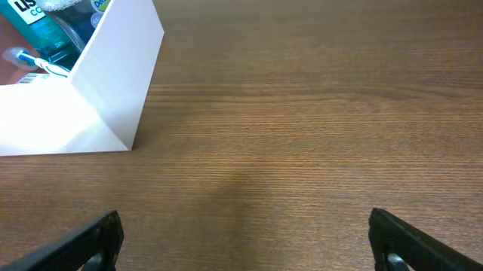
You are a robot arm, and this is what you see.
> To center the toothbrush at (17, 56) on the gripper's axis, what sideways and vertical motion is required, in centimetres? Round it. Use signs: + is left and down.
(25, -4)
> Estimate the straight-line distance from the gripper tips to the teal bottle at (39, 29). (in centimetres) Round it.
29
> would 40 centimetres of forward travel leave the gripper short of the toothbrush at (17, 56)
No.
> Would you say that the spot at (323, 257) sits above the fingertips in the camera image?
No.
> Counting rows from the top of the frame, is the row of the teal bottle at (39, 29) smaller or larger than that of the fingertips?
Smaller.
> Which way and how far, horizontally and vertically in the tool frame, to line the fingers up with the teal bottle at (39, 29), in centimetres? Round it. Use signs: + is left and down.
(21, -7)
